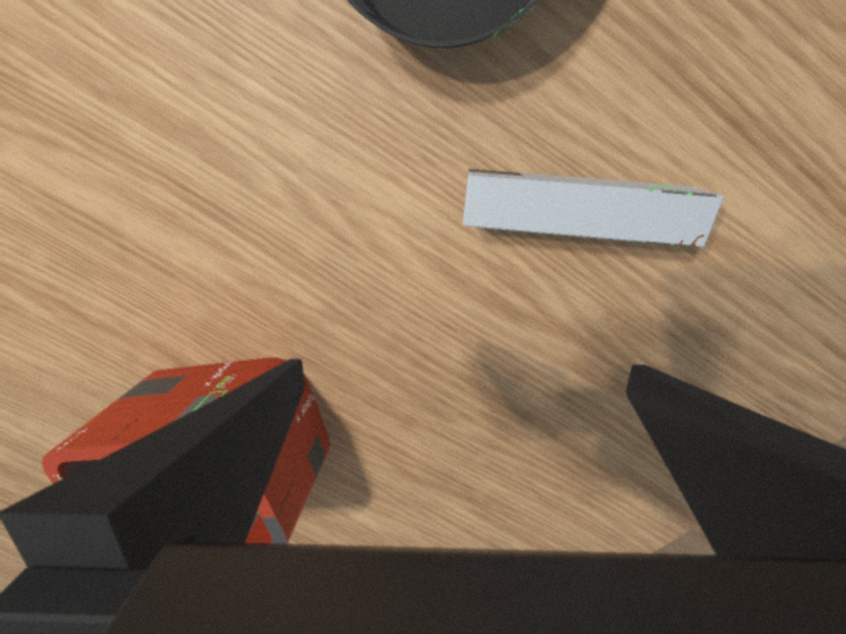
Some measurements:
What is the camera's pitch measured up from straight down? 27 deg.
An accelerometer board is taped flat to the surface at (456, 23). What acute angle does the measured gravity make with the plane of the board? 90 deg.
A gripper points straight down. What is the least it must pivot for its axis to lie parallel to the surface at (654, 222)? 90 deg.
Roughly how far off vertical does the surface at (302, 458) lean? 0 deg.
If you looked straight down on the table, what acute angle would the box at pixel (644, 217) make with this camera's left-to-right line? 4 deg.
